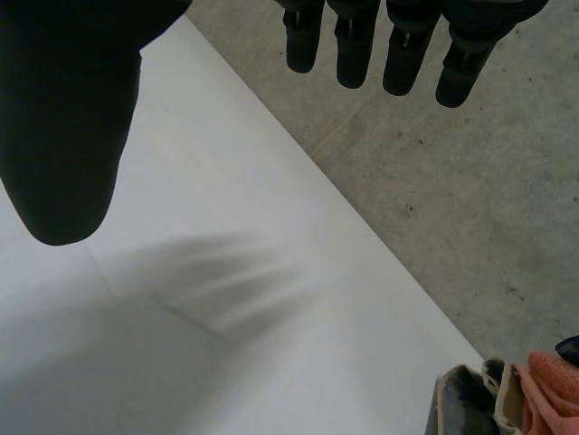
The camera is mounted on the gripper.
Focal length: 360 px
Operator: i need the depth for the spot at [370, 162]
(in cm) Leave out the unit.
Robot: 66.8
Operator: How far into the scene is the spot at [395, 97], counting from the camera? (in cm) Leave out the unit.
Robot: 64.3
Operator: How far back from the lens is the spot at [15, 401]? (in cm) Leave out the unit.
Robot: 12.5
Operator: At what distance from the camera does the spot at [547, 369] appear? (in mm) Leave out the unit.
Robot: 293
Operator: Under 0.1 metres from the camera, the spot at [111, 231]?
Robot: no
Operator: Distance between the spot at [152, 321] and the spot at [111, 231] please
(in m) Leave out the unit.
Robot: 0.061
